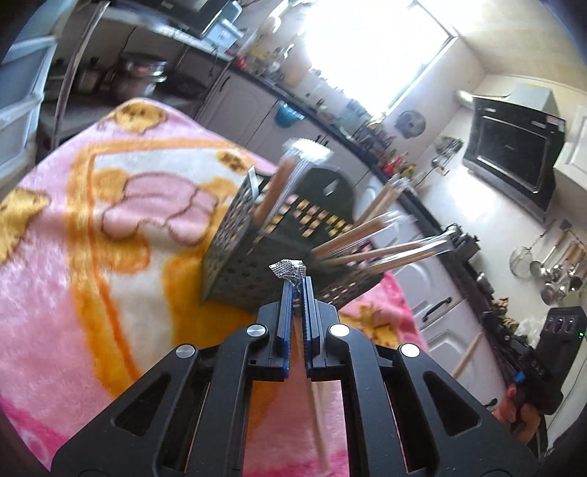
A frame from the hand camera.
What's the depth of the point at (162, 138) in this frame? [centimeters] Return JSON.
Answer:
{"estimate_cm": 35.8}
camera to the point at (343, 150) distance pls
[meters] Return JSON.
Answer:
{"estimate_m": 1.482}
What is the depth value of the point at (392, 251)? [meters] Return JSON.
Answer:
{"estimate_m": 0.165}
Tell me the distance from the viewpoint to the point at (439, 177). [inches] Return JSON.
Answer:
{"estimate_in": 62.9}
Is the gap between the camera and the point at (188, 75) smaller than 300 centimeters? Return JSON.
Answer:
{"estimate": true}
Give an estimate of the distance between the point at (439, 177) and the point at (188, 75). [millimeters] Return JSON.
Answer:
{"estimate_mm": 2107}
